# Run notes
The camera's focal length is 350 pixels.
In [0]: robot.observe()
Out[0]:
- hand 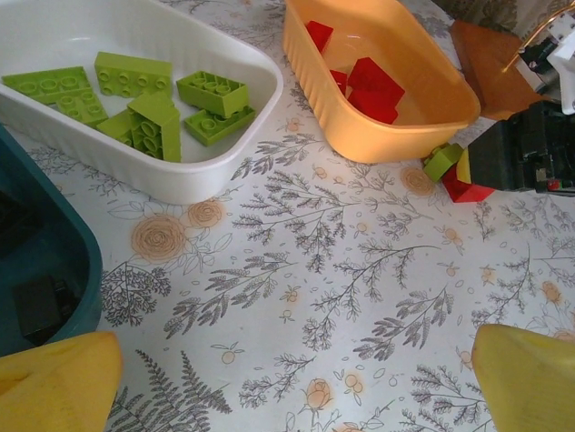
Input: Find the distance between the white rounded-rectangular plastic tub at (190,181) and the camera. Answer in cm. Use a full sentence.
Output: The z-distance from the camera to the white rounded-rectangular plastic tub at (190,181) is 25.1 centimeters.
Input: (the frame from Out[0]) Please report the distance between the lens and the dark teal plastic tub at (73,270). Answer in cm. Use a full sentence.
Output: Relative to the camera, the dark teal plastic tub at (73,270) sits at a depth of 23.6 centimeters.
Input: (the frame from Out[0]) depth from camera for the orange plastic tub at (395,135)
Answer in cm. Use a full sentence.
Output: Measured from the camera, the orange plastic tub at (395,135) is 31.1 centimeters away.
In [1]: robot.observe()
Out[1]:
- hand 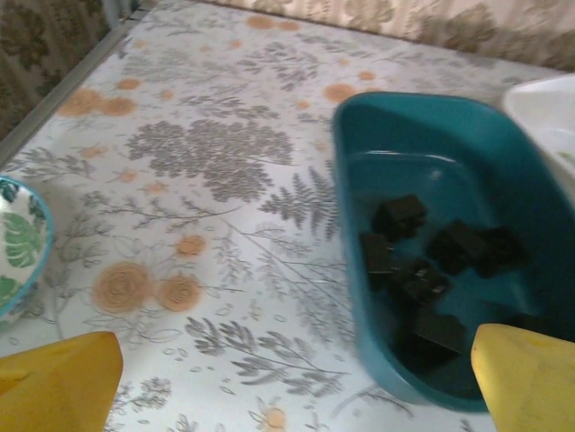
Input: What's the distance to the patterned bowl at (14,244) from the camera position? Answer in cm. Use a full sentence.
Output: Seen from the camera, the patterned bowl at (14,244) lies at a depth of 23.8 centimeters.
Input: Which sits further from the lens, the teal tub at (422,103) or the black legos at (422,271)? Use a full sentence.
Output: Of the black legos at (422,271) and the teal tub at (422,103), the more distant from the viewpoint is the teal tub.
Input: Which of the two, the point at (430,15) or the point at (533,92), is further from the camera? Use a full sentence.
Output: Of the point at (430,15) and the point at (533,92), the one sitting further away is the point at (430,15).
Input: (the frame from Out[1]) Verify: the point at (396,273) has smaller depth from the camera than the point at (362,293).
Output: No
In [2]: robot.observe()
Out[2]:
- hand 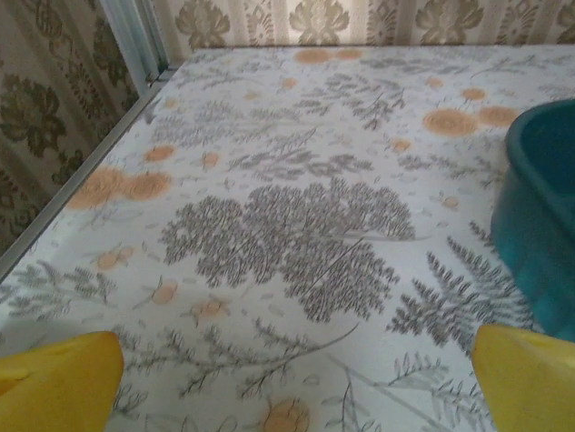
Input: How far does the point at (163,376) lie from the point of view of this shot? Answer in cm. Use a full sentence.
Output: The point at (163,376) has a depth from the camera of 16.2 centimeters.
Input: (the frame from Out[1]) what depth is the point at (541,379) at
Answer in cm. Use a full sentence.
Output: Seen from the camera, the point at (541,379) lies at a depth of 6.9 centimeters.
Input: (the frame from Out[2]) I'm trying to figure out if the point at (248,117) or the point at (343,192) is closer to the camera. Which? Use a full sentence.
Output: Looking at the point at (248,117) and the point at (343,192), what sits nearer the lens is the point at (343,192).
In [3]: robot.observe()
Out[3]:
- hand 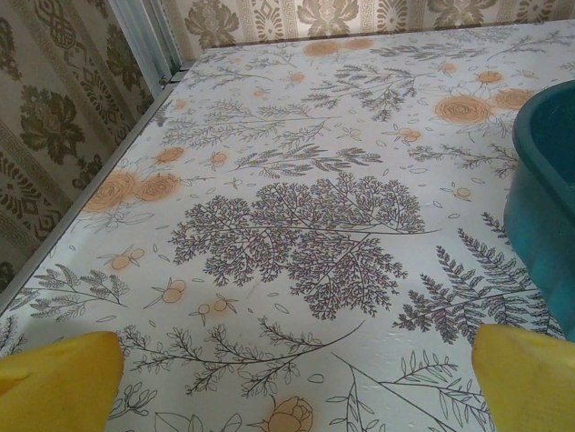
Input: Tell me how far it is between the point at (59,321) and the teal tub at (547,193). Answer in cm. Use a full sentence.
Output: The vector from the point at (59,321) to the teal tub at (547,193) has a length of 24.3 centimeters.
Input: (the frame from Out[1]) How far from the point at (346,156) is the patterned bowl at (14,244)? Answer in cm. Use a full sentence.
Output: A straight line from the patterned bowl at (14,244) to the point at (346,156) would be 26.8 centimeters long.
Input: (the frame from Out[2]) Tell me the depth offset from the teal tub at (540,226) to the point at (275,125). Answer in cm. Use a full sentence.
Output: From the camera, the point at (275,125) is more distant than the teal tub at (540,226) by 16.1 centimeters.
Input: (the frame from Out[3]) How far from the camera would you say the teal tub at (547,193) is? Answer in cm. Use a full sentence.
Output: Measured from the camera, the teal tub at (547,193) is 12.8 centimeters away.
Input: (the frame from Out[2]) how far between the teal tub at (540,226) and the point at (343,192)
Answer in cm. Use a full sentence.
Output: Going straight from the teal tub at (540,226) to the point at (343,192) covers 11.9 centimeters.
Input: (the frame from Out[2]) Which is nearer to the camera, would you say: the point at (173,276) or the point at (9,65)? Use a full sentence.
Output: Measured from the camera, the closer of the point at (173,276) and the point at (9,65) is the point at (173,276).
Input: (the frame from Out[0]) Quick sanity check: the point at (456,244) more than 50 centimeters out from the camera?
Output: No
